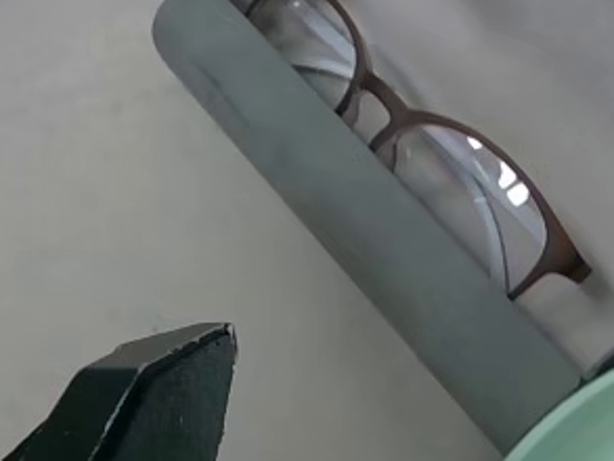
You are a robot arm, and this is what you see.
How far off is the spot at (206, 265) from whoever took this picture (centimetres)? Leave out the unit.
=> 18.6
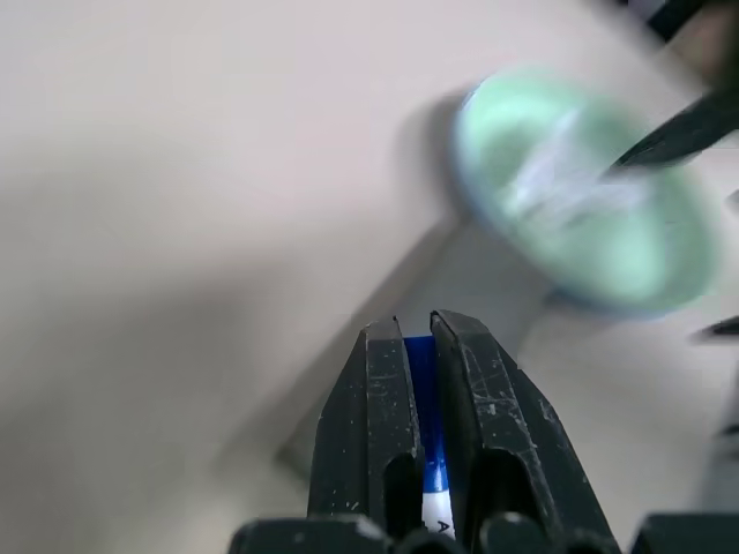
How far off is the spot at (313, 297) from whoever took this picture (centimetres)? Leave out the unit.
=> 20.1
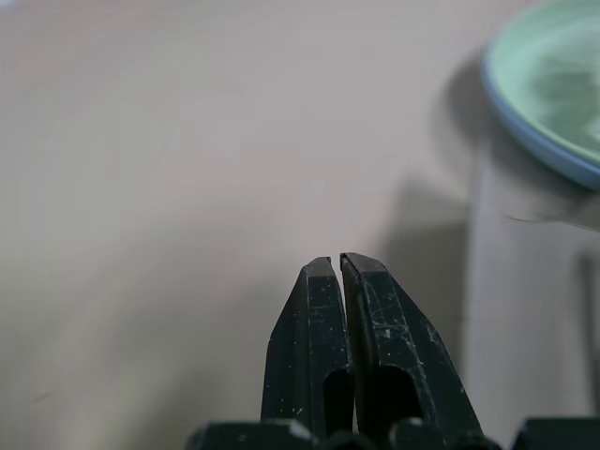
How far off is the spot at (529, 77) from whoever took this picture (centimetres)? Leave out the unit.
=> 21.1
